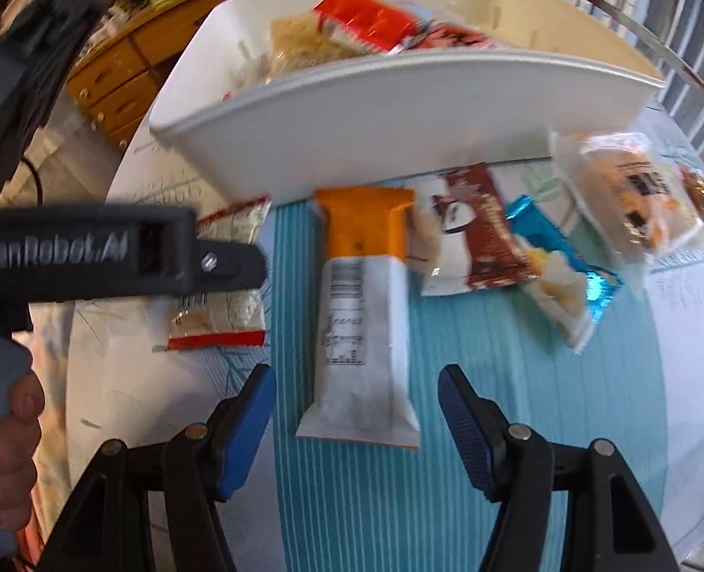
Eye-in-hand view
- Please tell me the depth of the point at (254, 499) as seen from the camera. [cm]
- 12.8 centimetres.
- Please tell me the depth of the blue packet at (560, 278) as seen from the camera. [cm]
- 12.6 centimetres.
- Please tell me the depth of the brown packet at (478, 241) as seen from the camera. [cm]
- 13.8 centimetres.
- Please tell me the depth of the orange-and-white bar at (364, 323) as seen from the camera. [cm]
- 13.6 centimetres.
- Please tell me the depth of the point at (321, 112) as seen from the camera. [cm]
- 12.2 centimetres.
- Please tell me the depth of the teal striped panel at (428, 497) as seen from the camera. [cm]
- 11.9 centimetres.
